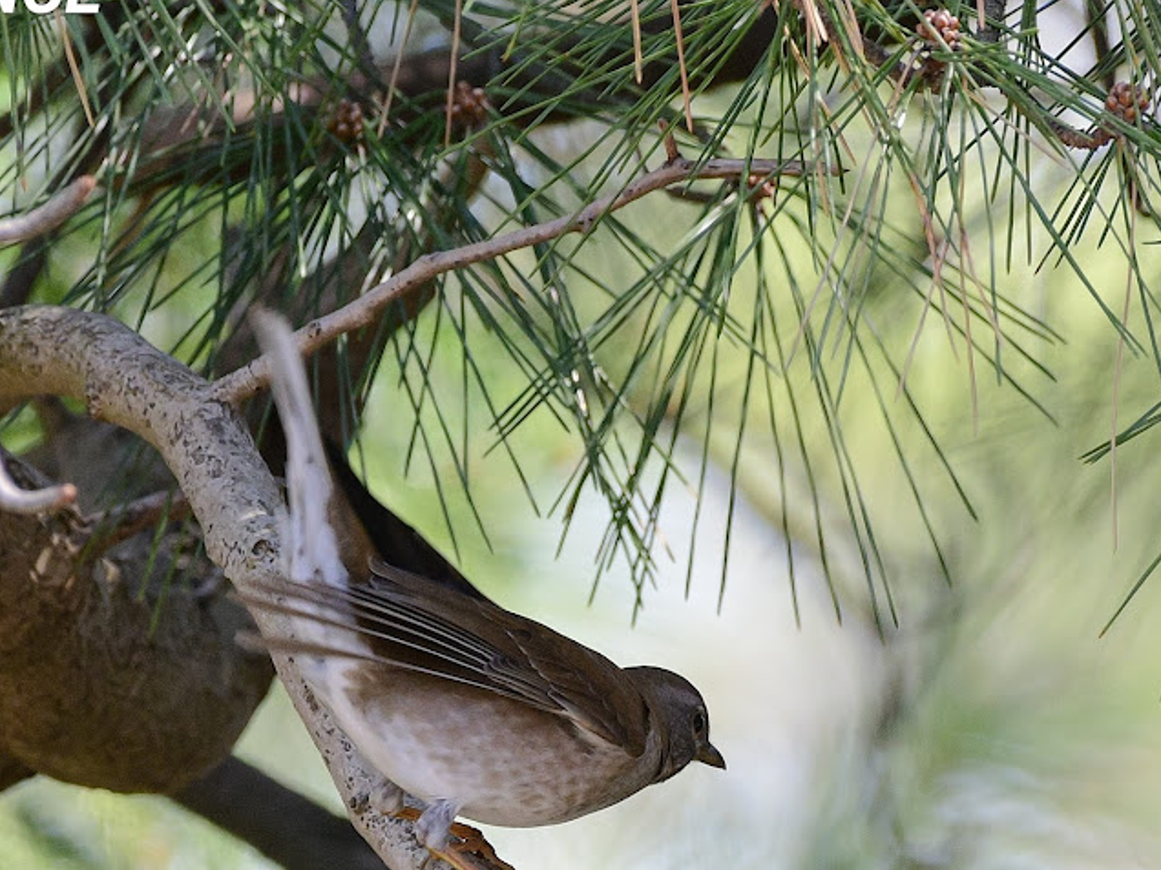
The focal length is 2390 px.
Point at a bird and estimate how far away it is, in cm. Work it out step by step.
Position in the image: (451, 668)
Endpoints: (254, 318), (588, 810)
Size in pixels = sqrt((588 - 254)**2 + (810 - 318)**2) = 595 px
True size ~ 18.6 cm
Depth = focal length * true size / size in pixels = 2390 * 18.6 / 595 = 74.7 cm
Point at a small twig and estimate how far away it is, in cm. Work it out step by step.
Position in the image: (493, 250)
Endpoints: (214, 387), (794, 163)
Size in pixels = sqrt((794 - 214)**2 + (387 - 163)**2) = 622 px
True size ~ 17.9 cm
Depth = focal length * true size / size in pixels = 2390 * 17.9 / 622 = 68.8 cm
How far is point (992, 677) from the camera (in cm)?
87.0
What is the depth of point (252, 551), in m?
0.716
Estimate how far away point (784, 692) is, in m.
0.985
